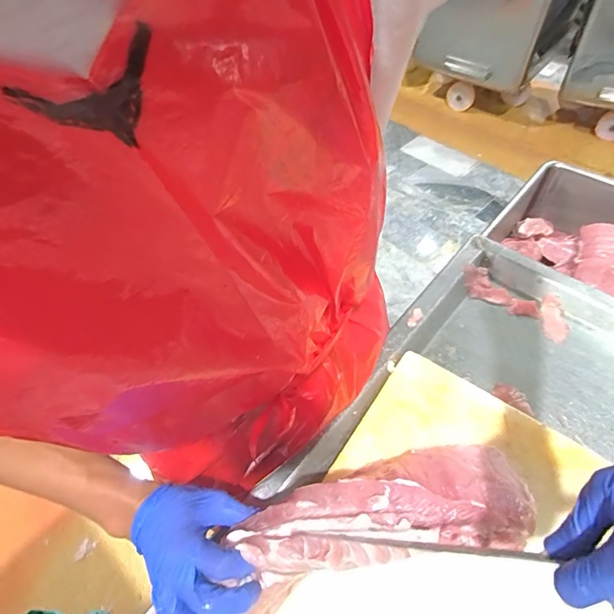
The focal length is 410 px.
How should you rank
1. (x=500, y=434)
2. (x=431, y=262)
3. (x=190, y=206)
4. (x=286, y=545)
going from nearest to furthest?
(x=190, y=206) < (x=286, y=545) < (x=500, y=434) < (x=431, y=262)

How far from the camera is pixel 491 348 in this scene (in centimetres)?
58.7

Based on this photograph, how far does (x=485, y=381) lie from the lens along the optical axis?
55.3 centimetres

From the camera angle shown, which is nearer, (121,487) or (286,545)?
(286,545)

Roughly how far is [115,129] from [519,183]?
229.4cm

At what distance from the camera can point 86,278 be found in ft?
0.634

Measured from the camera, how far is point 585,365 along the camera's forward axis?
1.848 ft

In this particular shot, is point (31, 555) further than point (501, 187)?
No

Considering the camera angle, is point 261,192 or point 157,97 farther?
point 261,192

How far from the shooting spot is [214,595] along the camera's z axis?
31.5cm

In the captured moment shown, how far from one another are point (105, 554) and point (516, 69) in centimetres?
265.8

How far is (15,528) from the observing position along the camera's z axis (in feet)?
4.203

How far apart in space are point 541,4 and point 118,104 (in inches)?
96.55

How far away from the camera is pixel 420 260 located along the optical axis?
189.3 centimetres

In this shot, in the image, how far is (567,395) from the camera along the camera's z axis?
1.780 ft

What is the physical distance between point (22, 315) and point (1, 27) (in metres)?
0.109

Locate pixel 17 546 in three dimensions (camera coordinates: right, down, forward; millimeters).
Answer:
(-881, 730, 1255)

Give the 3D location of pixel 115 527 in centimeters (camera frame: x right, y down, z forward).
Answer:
(-17.9, 20.6, 38.4)

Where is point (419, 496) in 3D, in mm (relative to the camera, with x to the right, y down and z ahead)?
(102, 171, 372)

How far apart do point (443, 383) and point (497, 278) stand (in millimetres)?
222

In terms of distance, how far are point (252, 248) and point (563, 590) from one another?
10.76 inches

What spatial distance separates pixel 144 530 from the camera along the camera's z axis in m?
0.369

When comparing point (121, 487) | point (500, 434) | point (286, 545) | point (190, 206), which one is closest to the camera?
point (190, 206)
